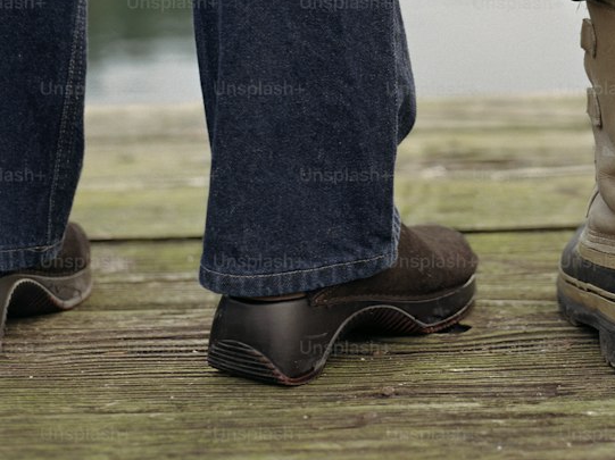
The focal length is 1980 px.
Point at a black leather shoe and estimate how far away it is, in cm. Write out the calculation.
Pixel: (347, 308)
Edges: (209, 361), (476, 262)
Apparent size = sqrt((476 - 209)**2 + (361 - 262)**2) = 285 px
True size ~ 19.8 cm
Depth = focal length * true size / apparent size = 1980 * 19.8 / 285 = 137.6 cm
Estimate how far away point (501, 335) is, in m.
1.40
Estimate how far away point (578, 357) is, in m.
1.38
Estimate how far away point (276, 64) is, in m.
1.34
